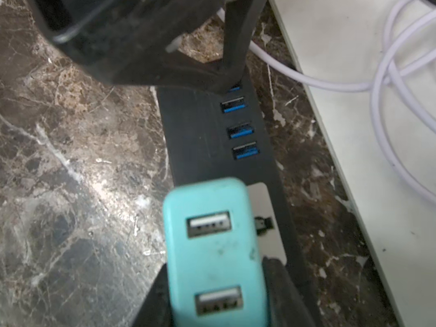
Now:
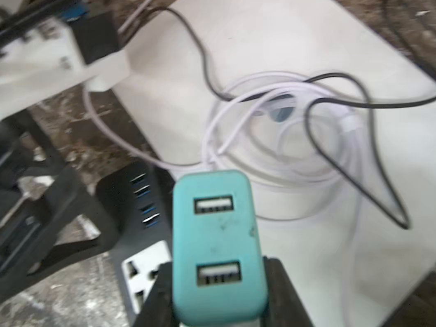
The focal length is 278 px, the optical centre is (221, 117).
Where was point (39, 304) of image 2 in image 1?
[76, 174]
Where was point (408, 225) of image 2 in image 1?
out of view
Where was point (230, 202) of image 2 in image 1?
moved
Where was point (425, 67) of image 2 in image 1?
out of view
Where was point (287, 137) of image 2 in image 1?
out of view
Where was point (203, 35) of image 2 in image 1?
out of view
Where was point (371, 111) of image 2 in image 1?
out of view
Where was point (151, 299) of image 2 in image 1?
on the gripper
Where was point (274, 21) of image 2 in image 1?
out of view
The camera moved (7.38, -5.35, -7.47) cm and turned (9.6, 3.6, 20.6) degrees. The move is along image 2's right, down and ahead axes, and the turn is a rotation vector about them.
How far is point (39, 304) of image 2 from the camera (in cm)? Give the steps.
Match in image 1: (76, 174)
Lens distortion: small, but non-square pixels can throw off triangulation
Estimated depth ≈ 22.7 cm
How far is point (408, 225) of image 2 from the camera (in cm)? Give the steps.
Match in image 1: out of view, so can't triangulate
Estimated depth ≈ 20.1 cm
